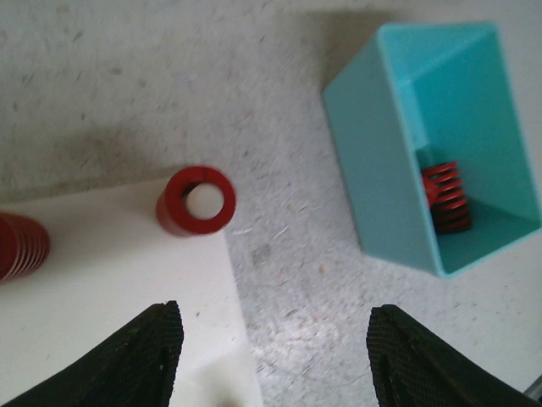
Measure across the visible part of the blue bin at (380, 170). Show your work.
Real span ≈ 14.2 cm
Opposite edges: (399, 24), (461, 270)
Apparent span = √((461 - 399)² + (270 - 24)²) = 254 px
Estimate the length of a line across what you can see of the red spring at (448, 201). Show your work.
Real span ≈ 5.4 cm
Opposite edges: (438, 164), (456, 232)
Apparent span = √((456 - 438)² + (232 - 164)²) = 70 px
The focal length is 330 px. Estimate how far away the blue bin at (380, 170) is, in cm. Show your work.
Distance from the camera = focal length · real span / apparent span = 330 · 14.2 / 254 = 18.4 cm
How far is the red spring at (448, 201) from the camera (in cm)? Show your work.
Distance from the camera = focal length · real span / apparent span = 330 · 5.4 / 70 = 25.5 cm
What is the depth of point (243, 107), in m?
0.218
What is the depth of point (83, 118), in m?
0.179
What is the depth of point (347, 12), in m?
0.260
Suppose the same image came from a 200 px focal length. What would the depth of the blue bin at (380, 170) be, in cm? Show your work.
Distance from the camera = focal length · real span / apparent span = 200 · 14.2 / 254 = 11.2 cm
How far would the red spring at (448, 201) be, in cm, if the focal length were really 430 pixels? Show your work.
Distance from the camera = focal length · real span / apparent span = 430 · 5.4 / 70 = 33.2 cm
